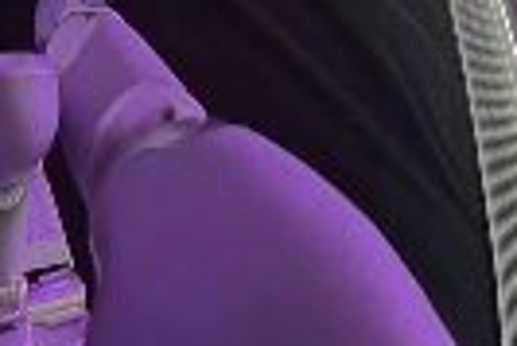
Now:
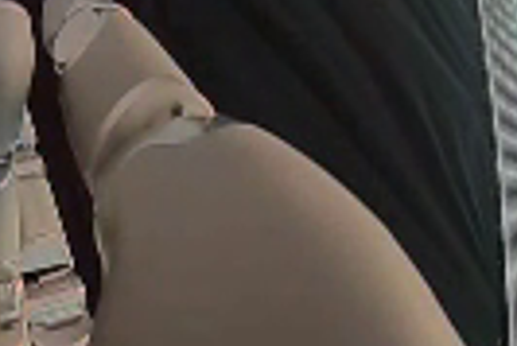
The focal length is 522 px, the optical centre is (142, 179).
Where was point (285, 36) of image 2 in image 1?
[243, 10]
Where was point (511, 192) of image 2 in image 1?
[485, 134]
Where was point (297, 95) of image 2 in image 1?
[259, 66]
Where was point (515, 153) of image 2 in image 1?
[486, 95]
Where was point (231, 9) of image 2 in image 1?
out of view
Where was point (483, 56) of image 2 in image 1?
[447, 3]
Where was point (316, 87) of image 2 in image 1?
[279, 56]
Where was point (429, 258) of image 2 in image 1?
[407, 209]
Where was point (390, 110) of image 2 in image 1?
[356, 69]
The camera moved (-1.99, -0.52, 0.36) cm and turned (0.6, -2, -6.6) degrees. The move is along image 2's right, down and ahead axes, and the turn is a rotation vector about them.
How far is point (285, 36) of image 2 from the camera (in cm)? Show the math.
Match in image 1: (243, 10)
Lens distortion: too large to triangulate
Estimated depth ≈ 104.2 cm
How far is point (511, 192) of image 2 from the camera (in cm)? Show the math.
Match in image 1: (485, 134)
Lens distortion: too large to triangulate
Estimated depth ≈ 144.8 cm
